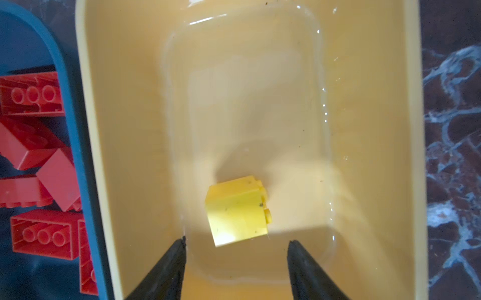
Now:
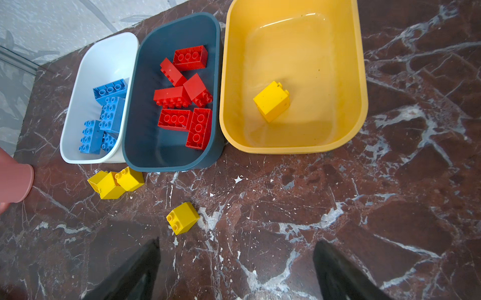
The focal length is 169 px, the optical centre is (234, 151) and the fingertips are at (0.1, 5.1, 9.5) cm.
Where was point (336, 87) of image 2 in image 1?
[333, 166]
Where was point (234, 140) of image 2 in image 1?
out of view
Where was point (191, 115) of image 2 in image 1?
[76, 233]
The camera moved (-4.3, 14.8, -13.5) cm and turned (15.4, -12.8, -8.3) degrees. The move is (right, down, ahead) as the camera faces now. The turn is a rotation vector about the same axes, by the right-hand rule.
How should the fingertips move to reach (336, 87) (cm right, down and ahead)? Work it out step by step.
In image 1: (333, 166)
Lens distortion: small
Without the rotation = (333, 166) rotated by (-15.4, 12.8, 8.3) degrees = (397, 244)
Shift in y = 244 - 87 = 157 px
Pixels from centre = 244 - 151 = 93 px
Depth = (focal length * move down - pixels from centre * move ahead) / shift = (169 * 14.8 - 93 * (-13.5)) / 157 = (2501.2 - (-1255.5)) / 157 = 3756.7 / 157 = 23.9 cm
Right of the camera: about 14.4 cm
Down from the camera: about -8.5 cm
From the fingertips = (right, down, depth) - fingertips = (14.4, -8.5, 23.9) - (0.1, 5.1, 9.5) = (14.3, -13.6, 14.4) cm
Between the fingers? no
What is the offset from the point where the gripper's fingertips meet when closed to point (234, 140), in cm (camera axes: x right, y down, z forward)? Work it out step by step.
In image 1: out of view, so can't triangulate
Depth: about 20.9 cm
Right of the camera: about 0.0 cm
Down from the camera: about -1.2 cm
From the fingertips = (right, down, depth) - fingertips = (0.0, -1.2, 20.9) - (0.1, 5.1, 9.5) = (-0.1, -6.3, 11.4) cm
Between the fingers? no
